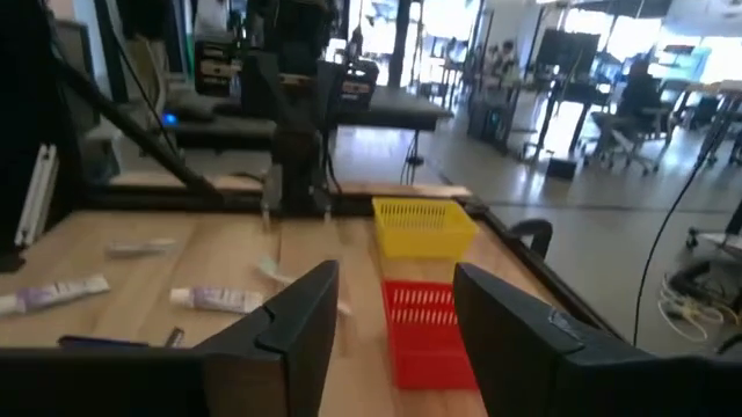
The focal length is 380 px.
The along-axis distance from the fingertips to the white cap at pixel (179, 293) works out to 0.270 m.
The white cap at pixel (179, 293) lies to the gripper's left.
In this camera frame, the fingers aim at the white cap at pixel (179, 293) once they move down.
